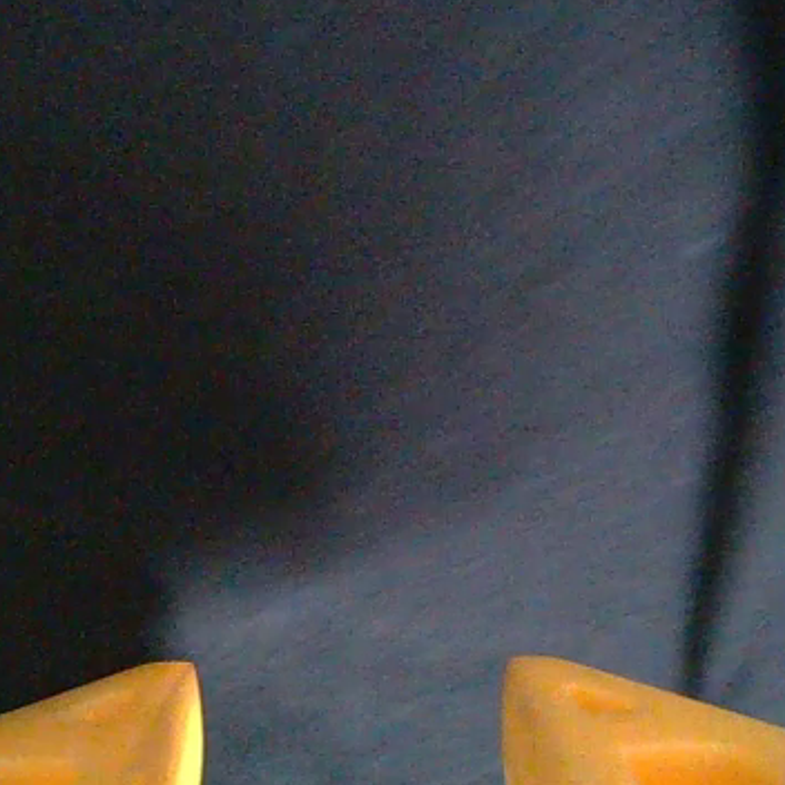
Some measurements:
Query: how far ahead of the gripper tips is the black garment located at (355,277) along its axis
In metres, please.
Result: 0.018 m from the fingertips.
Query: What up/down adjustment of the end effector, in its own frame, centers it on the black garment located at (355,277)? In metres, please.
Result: Move 0.042 m up.
